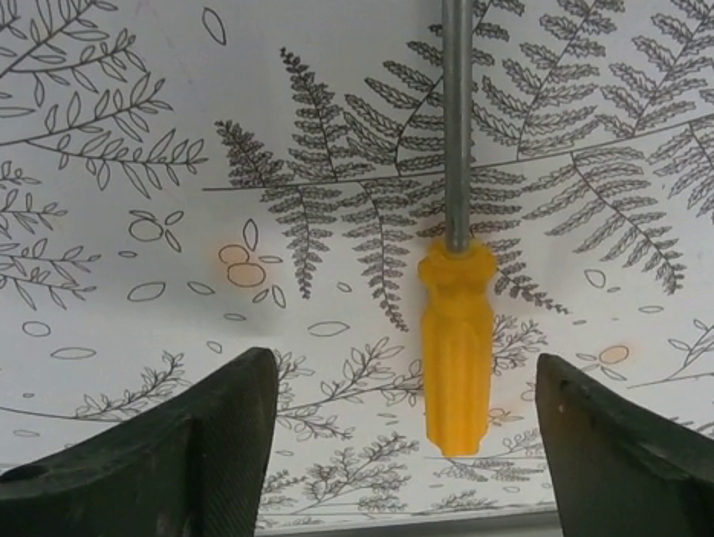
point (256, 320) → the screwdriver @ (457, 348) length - 0.052 m.
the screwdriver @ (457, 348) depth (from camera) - 0.142 m.
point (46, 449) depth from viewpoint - 0.189 m.
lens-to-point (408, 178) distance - 0.128 m.
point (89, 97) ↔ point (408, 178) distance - 0.063 m.
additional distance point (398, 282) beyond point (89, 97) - 0.033 m.
